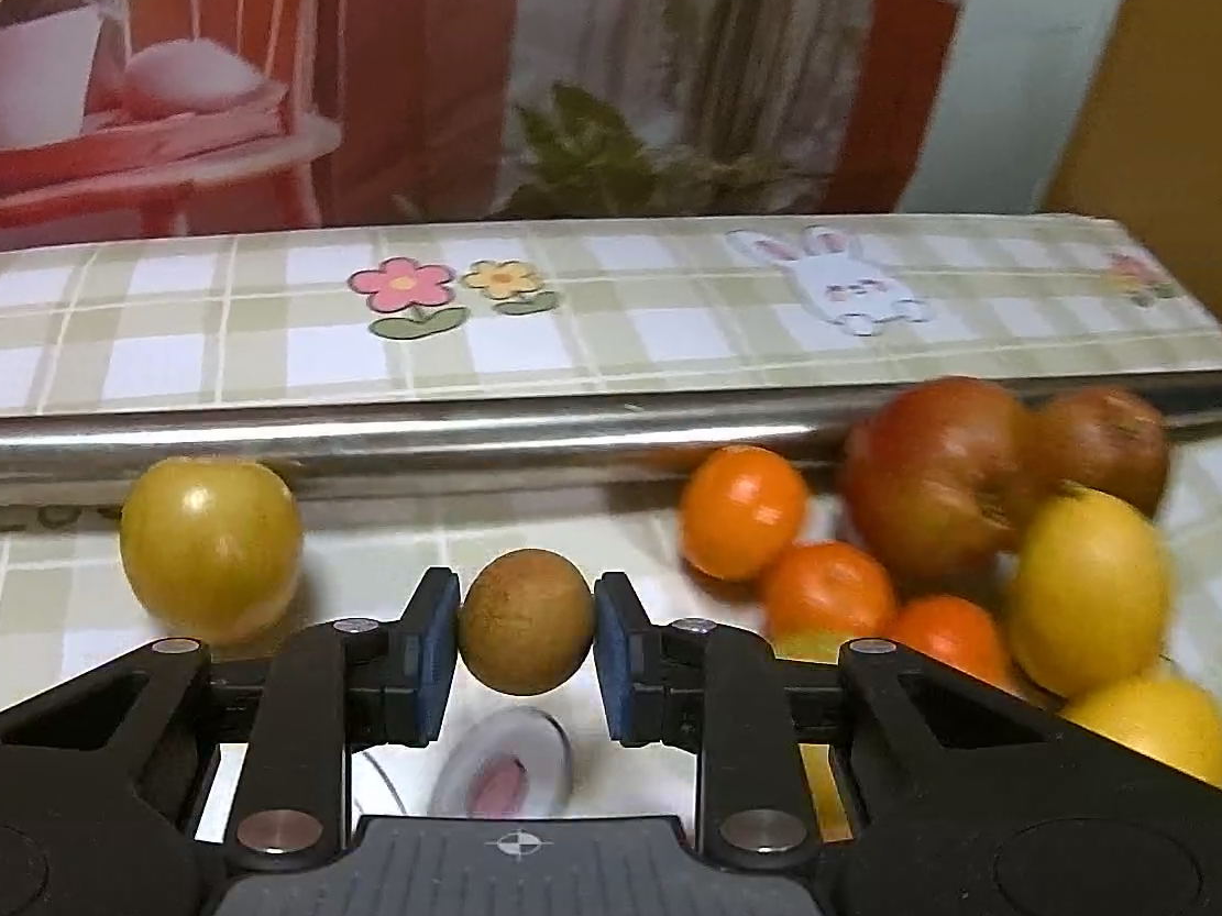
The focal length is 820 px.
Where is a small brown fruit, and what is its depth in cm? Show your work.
Location: (527, 605)
Opposite edges: (494, 689), (560, 557)
Size in pixels = √((560 − 494)² + (689 − 557)²) = 148 px
Physical size ≈ 2.6 cm
Depth = focal length × physical size / size in pixels = 820 × 2.6 / 148 = 14.4 cm
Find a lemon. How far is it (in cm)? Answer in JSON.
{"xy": [1169, 719], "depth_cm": 14.1}
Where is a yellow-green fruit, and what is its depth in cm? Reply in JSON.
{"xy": [209, 531], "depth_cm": 17.2}
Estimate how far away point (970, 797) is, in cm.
5.8
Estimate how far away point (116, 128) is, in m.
0.449
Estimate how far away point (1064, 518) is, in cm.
19.2
